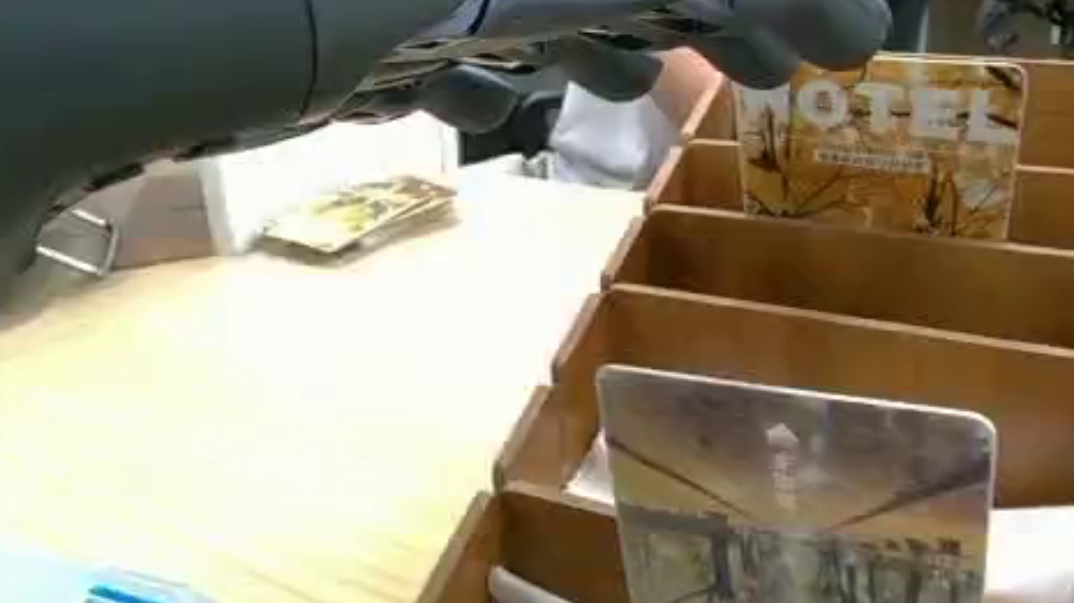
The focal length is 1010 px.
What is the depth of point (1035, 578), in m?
0.161
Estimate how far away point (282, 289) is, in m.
0.500
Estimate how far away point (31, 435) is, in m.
0.359
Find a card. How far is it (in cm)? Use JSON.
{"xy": [800, 497], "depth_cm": 13.5}
